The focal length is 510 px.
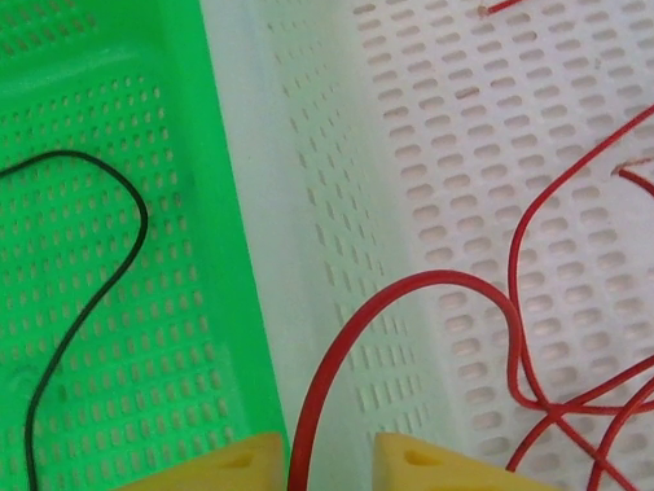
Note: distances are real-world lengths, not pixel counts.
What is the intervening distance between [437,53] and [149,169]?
0.138m

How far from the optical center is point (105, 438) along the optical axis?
0.204m

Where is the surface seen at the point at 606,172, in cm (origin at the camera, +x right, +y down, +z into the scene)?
(11.1, -2.9, 20.4)

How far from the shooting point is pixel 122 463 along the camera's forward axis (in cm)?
20.1

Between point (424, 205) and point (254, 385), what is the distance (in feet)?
0.326

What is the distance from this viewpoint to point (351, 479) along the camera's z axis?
0.333 feet

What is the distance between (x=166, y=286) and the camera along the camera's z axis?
21.8cm

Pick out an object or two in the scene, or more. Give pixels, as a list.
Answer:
- red cable (332,350)

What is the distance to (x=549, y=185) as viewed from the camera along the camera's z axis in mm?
205

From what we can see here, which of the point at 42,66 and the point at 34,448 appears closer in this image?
the point at 34,448

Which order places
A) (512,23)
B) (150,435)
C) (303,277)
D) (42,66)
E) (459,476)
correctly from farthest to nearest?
(42,66) > (512,23) > (150,435) > (303,277) > (459,476)

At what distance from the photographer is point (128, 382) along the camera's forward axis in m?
0.209

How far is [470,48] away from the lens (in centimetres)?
22.5

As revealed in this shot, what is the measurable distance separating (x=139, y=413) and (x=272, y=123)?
0.140 m

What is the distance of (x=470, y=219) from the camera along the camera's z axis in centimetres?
20.6

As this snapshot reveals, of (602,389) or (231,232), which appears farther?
(231,232)

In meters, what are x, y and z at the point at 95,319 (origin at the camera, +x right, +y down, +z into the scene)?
(-0.101, 0.032, 0.218)

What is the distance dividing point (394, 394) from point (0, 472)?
17.5cm
